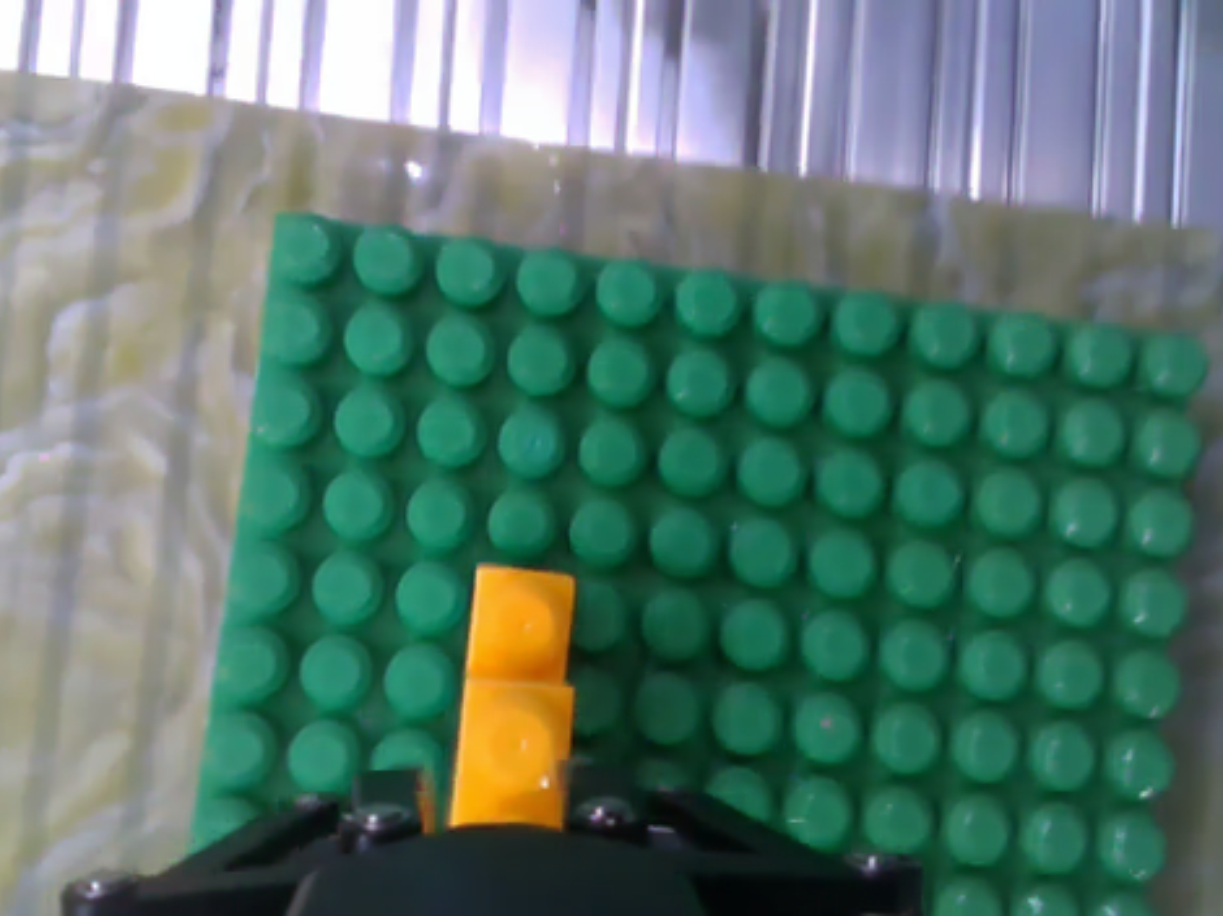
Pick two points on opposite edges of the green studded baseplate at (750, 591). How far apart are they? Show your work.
Real span ≈ 37.2 cm
Edge pixels: (241, 526), (1165, 644)
Span in pixels = √((1165 - 241)² + (644 - 526)²) = 932 px
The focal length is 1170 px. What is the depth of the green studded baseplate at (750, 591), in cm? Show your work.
Depth = focal length × real span / span in pixels = 1170 × 37.2 / 932 = 46.7 cm
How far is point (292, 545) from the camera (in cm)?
44.9
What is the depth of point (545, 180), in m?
0.52
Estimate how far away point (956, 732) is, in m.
0.47
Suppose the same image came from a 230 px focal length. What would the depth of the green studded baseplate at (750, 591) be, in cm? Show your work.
Depth = focal length × real span / span in pixels = 230 × 37.2 / 932 = 9.2 cm
